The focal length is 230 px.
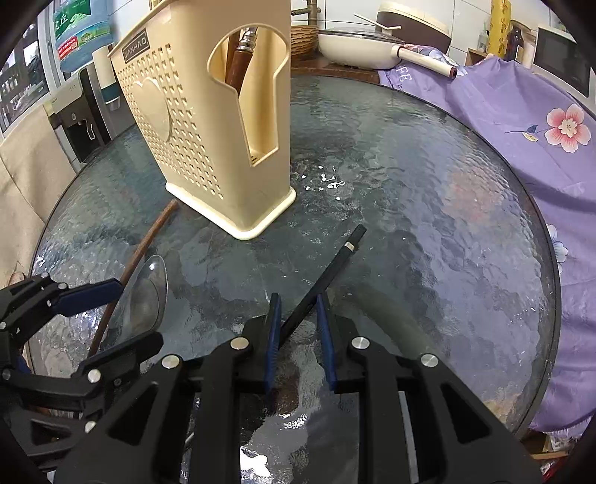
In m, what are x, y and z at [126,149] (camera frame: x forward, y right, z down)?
(0.305, -0.308, -0.164)

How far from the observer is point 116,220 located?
0.632ft

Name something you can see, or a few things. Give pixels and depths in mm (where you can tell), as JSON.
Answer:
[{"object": "black chopstick", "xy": [328, 275], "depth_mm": 147}, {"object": "white pan", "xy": [354, 44]}]

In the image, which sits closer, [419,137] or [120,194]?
[120,194]

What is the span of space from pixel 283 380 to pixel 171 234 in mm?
145

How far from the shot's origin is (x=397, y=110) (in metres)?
0.329

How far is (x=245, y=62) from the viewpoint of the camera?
97 millimetres

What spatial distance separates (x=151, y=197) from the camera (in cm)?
20.8

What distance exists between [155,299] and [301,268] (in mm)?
108

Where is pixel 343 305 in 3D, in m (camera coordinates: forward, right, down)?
(0.134, 0.028, 0.039)

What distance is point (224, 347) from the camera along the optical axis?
2.98 inches

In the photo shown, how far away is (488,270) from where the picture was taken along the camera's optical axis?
139 mm

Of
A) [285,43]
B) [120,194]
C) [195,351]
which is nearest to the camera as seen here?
[285,43]

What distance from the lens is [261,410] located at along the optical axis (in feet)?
0.321

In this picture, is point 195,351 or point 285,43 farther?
point 195,351

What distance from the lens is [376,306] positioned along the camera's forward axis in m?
0.132

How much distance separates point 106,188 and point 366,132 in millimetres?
369

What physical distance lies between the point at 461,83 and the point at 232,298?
28.33 inches
